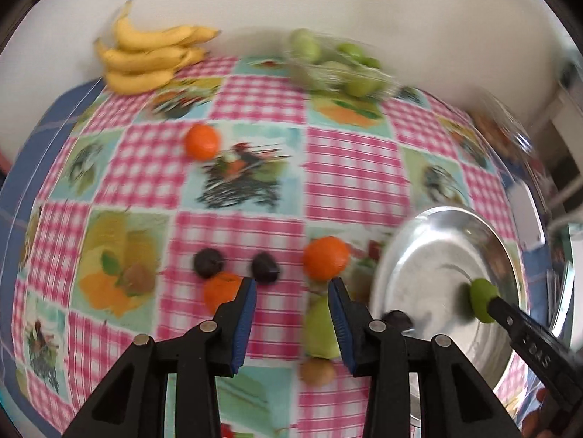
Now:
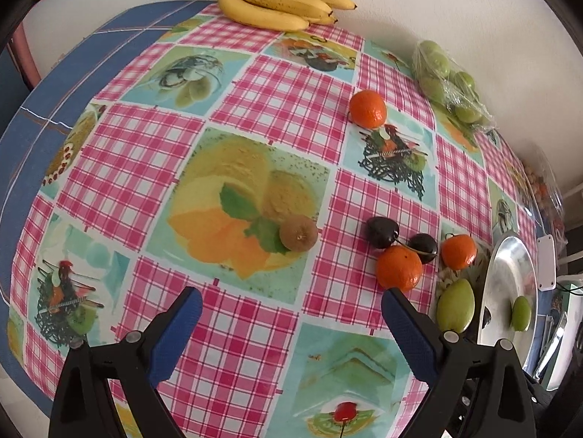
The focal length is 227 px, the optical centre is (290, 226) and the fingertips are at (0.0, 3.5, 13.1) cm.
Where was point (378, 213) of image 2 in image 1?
[215, 243]
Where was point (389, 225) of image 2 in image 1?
[202, 257]
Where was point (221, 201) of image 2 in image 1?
[102, 264]
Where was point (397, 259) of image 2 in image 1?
[209, 288]
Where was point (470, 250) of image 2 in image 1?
[338, 252]
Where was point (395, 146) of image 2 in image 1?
[244, 165]
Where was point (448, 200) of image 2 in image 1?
[323, 197]
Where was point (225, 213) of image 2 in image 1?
[104, 273]
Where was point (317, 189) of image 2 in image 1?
[159, 237]
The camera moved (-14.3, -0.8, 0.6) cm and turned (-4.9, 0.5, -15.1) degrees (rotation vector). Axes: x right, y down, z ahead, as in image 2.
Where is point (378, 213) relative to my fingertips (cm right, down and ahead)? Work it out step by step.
Match in image 1: (215, 243)
Lens distortion: small
Corrected for the turn = (215, 243) rotated by (4.9, -0.5, 15.1) degrees = (213, 203)
Shift in x = 213 - 378 = -165 px
Pixels from centre = 213 - 290 = -77 px
Depth = (focal length * move right - pixels from centre * move ahead) / shift = (227 * (-14.3) - (-77) * 0.6) / (-165) = (-3246.1 - (-46.2)) / (-165) = -3199.9 / (-165) = 19.4 cm
Right of the camera ~ 7.9 cm
Down from the camera ~ -1.2 cm
Offset = (right, down, depth) - fingertips = (7.9, -1.2, 19.4) - (0.0, 3.5, 13.1) = (7.9, -4.7, 6.3) cm
Would the fingertips close on that exact spot? no
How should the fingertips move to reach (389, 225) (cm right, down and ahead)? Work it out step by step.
Match in image 1: (202, 257)
Lens distortion: small
Corrected for the turn = (202, 257) rotated by (4.9, -0.5, 15.1) degrees = (198, 214)
Shift in x = 198 - 389 = -191 px
Pixels from centre = 198 - 290 = -92 px
Depth = (focal length * move right - pixels from centre * move ahead) / shift = (227 * (-14.3) - (-92) * 0.6) / (-191) = (-3246.1 - (-55.2)) / (-191) = -3190.9 / (-191) = 16.7 cm
Right of the camera ~ 7.8 cm
Down from the camera ~ 0.0 cm
Offset = (right, down, depth) - fingertips = (7.8, 0.0, 16.7) - (0.0, 3.5, 13.1) = (7.8, -3.5, 3.6) cm
Would the fingertips close on that exact spot? no
